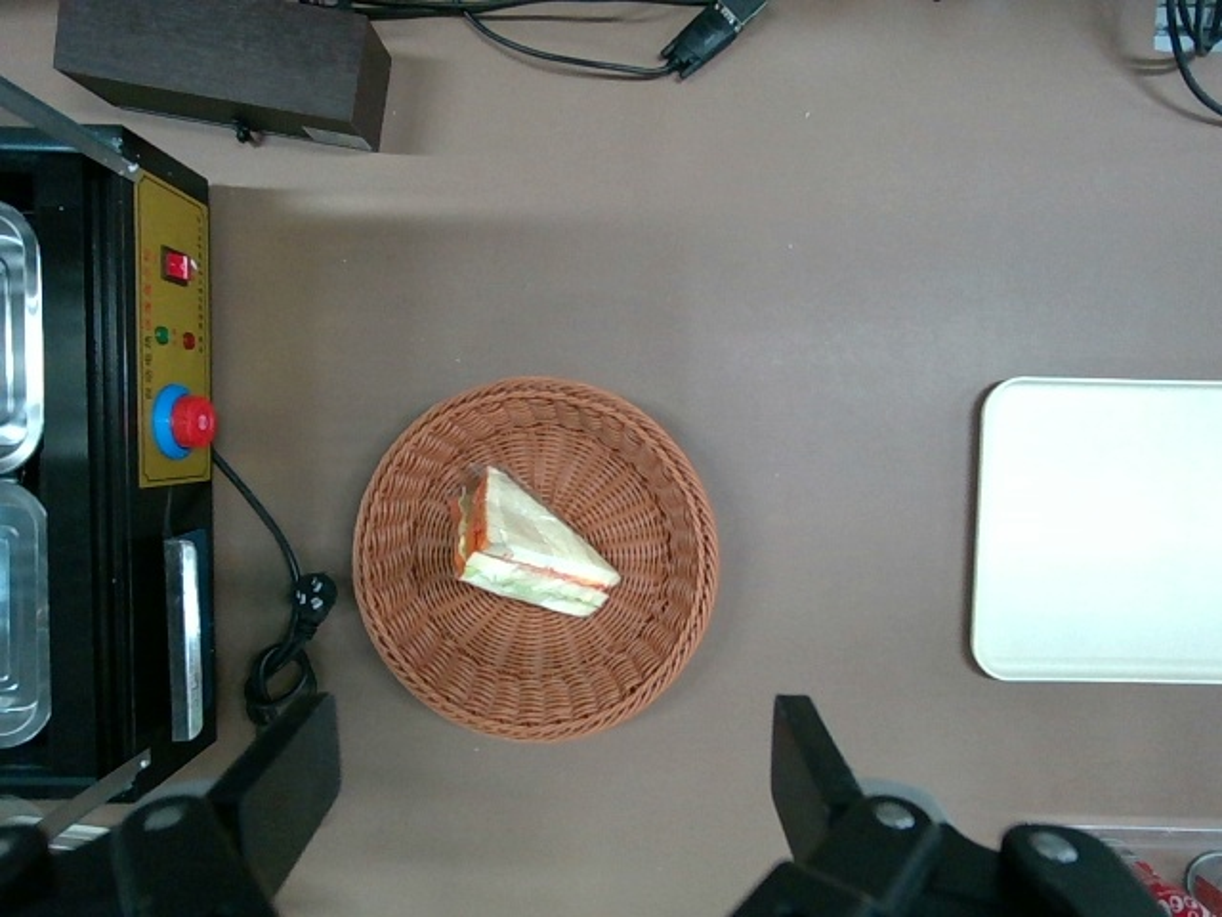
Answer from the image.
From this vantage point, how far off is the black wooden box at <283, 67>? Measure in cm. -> Approximately 55.7 cm.
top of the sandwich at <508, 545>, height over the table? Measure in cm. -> Its top is 13.4 cm up.
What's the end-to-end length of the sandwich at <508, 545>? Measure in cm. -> 13.9 cm or so.
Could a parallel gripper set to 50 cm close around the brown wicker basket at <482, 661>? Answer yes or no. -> Yes.
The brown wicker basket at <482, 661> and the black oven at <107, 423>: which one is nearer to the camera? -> the black oven
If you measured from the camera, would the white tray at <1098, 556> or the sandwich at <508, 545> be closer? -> The sandwich is closer.
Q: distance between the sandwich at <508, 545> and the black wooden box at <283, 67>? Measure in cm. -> About 40.0 cm apart.
